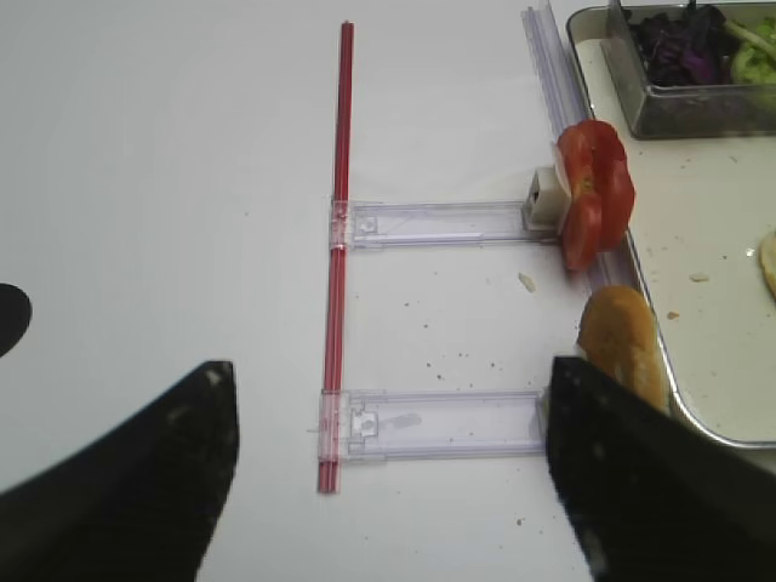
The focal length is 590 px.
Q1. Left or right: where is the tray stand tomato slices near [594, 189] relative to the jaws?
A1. Right

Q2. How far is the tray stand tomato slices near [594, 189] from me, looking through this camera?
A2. 35.3 cm

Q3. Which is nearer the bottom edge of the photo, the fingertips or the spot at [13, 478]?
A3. The spot at [13, 478]

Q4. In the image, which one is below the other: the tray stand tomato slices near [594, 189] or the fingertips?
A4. The fingertips

